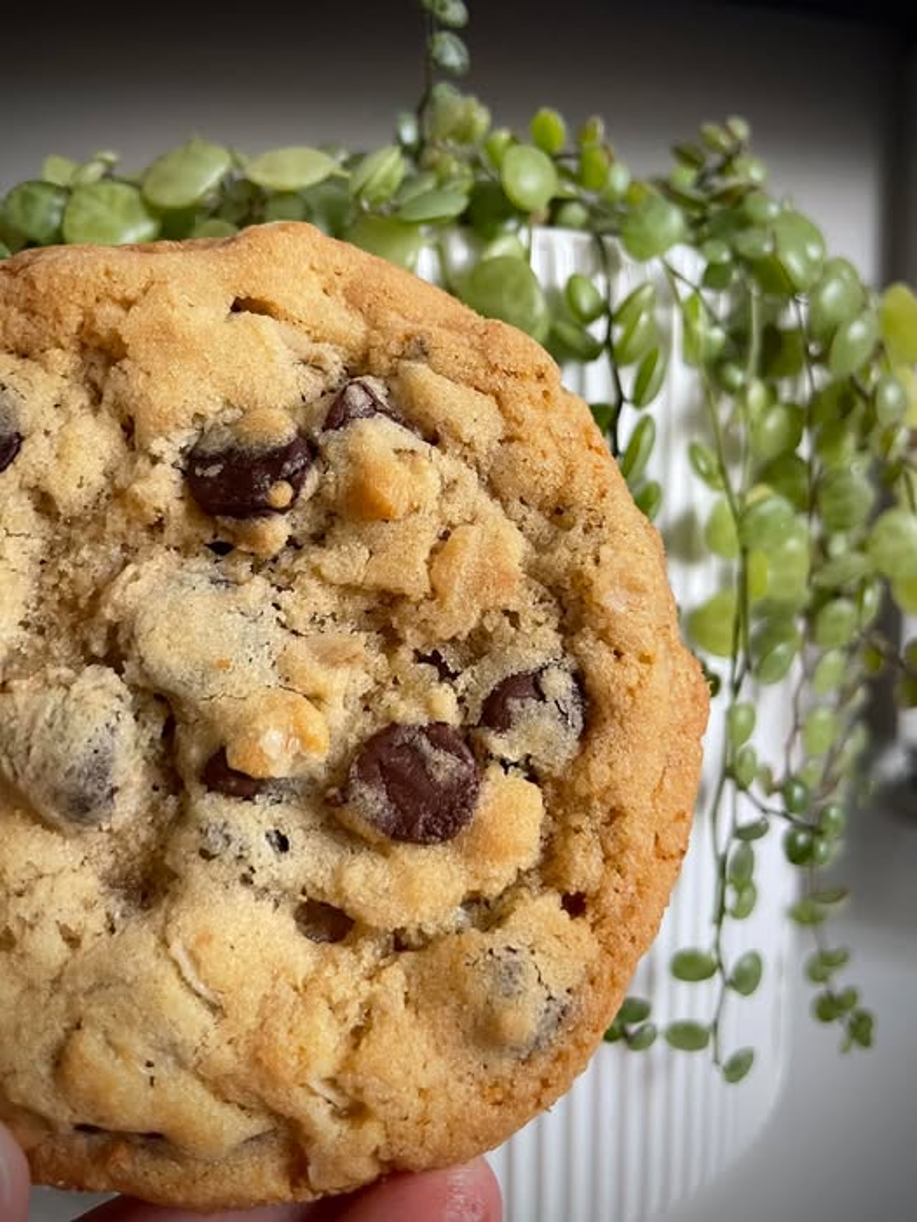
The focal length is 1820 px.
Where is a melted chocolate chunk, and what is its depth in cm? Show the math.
Location: (415, 783)
Edge pixels: (349, 776), (478, 788)
Size in pixels = √((478 − 349)² + (788 − 776)²) = 130 px
Actual size ≈ 1.3 cm
Distance from the camera = focal length × actual size / size in pixels = 1820 × 1.3 / 130 = 18.2 cm
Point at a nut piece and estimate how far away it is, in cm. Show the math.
Location: (274, 734)
Edge pixels: (224, 734), (326, 734)
Size in pixels = 326 − 224 = 102 px
Actual size ≈ 1.0 cm
Distance from the camera = focal length × actual size / size in pixels = 1820 × 1.0 / 102 = 17.8 cm
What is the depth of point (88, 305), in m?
0.195
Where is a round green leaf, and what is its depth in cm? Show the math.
Location: (108, 215)
Edge pixels: (65, 211), (157, 220)
Size in pixels = √((157 − 65)² + (220 − 211)²) = 92 px
Actual size ≈ 1.2 cm
Distance from the camera = focal length × actual size / size in pixels = 1820 × 1.2 / 92 = 23.7 cm
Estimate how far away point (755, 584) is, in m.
0.264
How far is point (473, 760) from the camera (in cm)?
18.7
